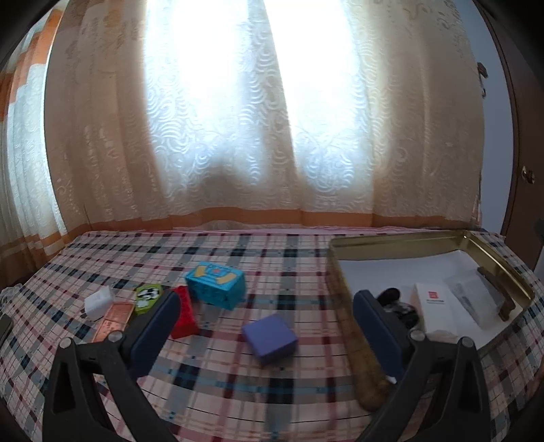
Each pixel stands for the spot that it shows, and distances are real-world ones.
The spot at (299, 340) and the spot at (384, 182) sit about 13 inches from each other.
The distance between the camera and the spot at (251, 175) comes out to 14 inches.
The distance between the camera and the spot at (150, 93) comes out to 11 inches.
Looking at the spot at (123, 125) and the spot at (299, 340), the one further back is the spot at (123, 125).
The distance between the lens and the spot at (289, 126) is 12 inches.
